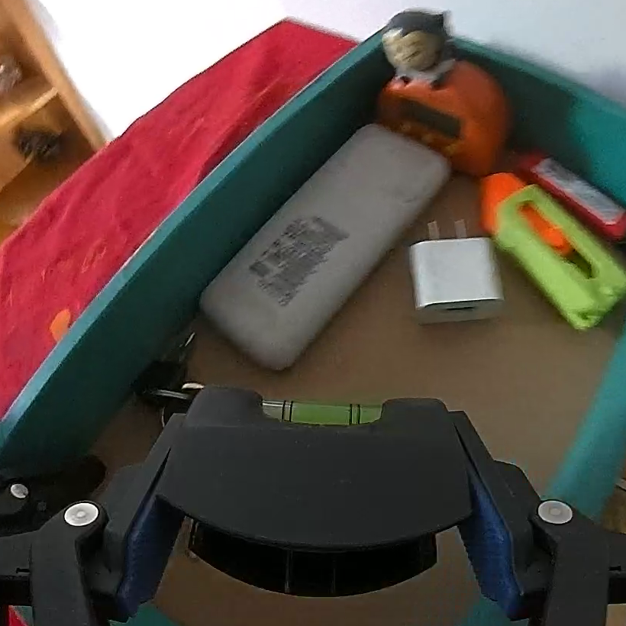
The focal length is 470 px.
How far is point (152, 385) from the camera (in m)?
0.21
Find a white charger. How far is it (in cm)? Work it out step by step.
Pixel: (454, 274)
Edge pixels: (411, 275), (496, 265)
Size in pixels = sqrt((496 - 411)^2 + (275 - 265)^2) = 86 px
True size ≈ 4.0 cm
Distance from the camera = focal length * true size / size in pixels = 470 * 4.0 / 86 = 21.9 cm
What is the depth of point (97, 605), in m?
0.06
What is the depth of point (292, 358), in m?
0.21
